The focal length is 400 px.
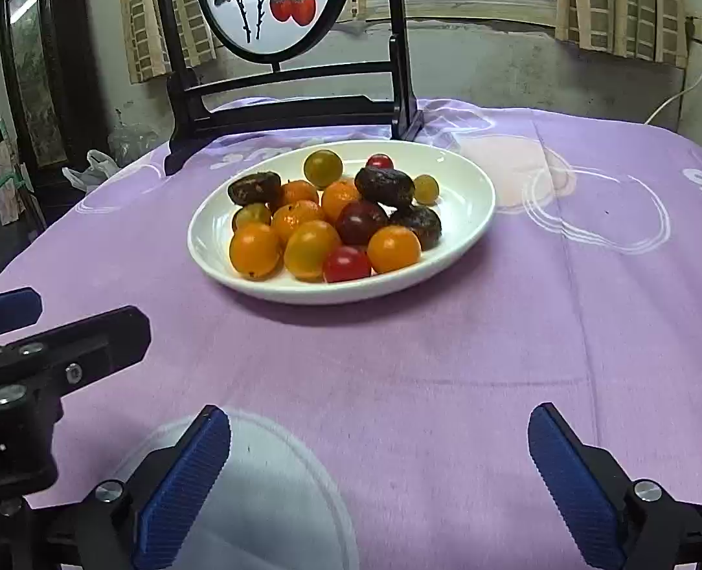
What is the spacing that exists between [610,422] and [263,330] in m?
0.217

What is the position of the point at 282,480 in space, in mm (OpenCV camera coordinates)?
(-35, 95, 177)

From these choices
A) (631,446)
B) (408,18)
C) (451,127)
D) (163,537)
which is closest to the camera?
(163,537)

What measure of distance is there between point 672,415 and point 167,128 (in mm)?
1599

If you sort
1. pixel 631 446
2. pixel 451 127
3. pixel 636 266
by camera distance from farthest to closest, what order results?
pixel 451 127 > pixel 636 266 > pixel 631 446

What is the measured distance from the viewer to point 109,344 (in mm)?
99

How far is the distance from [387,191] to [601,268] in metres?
0.166

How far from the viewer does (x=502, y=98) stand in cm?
94.5

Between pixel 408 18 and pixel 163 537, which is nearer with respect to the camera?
pixel 163 537

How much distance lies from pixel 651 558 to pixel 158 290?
1.145 ft

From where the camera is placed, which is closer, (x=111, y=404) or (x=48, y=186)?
(x=111, y=404)

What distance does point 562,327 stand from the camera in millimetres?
223

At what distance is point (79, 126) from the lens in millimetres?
1222

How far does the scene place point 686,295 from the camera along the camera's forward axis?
0.212 meters

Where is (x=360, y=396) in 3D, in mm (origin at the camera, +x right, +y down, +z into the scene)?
(5, 60, 210)

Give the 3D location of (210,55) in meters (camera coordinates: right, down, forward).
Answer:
(-0.441, -0.705, 1.027)

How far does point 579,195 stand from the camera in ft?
1.060

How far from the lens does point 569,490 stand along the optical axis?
7.7 centimetres

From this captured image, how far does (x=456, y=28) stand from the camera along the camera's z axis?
2.829 ft

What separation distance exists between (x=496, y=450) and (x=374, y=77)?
108.5 centimetres

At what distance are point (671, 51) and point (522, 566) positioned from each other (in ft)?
3.296

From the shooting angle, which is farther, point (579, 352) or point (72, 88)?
point (72, 88)

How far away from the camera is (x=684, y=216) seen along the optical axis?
27.7 centimetres
